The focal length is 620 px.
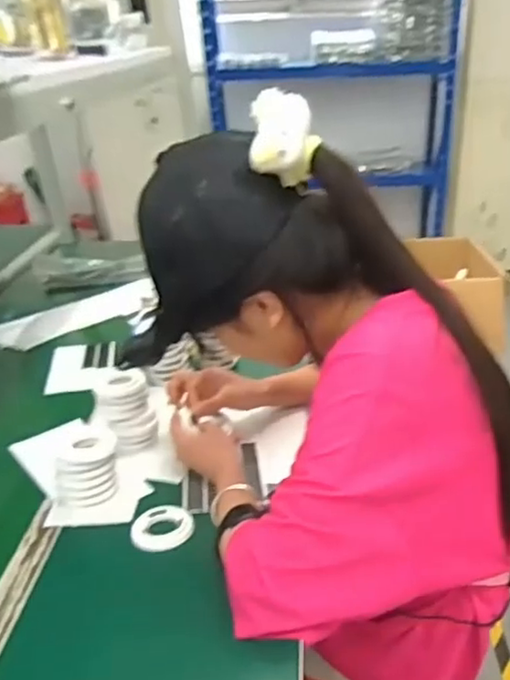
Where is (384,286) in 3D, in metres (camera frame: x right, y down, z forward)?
(0.142, -0.050, 0.686)

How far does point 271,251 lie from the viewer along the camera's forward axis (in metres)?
0.632

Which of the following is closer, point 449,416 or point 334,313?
point 449,416

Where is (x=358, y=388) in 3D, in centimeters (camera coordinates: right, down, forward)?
(10.1, 5.0, 58.8)

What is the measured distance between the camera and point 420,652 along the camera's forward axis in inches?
28.10

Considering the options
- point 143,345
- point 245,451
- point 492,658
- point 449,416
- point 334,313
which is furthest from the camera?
point 492,658

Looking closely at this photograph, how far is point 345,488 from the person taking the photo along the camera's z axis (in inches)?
22.33

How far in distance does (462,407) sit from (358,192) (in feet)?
0.766

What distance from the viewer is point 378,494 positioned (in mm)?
577

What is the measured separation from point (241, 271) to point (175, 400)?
339mm

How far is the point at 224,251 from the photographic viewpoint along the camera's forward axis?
2.111ft

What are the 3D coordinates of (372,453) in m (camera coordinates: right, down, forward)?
(0.114, 0.110, 0.576)

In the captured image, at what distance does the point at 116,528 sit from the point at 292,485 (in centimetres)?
34.0

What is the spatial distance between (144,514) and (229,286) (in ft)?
1.014

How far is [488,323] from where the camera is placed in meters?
1.627

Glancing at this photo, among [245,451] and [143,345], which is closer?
[143,345]

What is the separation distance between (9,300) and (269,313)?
1.209m

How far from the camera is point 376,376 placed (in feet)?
1.946

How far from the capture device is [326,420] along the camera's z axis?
583 millimetres

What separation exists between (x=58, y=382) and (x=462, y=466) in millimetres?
789

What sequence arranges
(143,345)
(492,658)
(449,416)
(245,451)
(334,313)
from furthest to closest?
(492,658) > (245,451) > (143,345) > (334,313) > (449,416)

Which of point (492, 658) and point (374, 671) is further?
point (492, 658)

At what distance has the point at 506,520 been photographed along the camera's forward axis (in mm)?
671
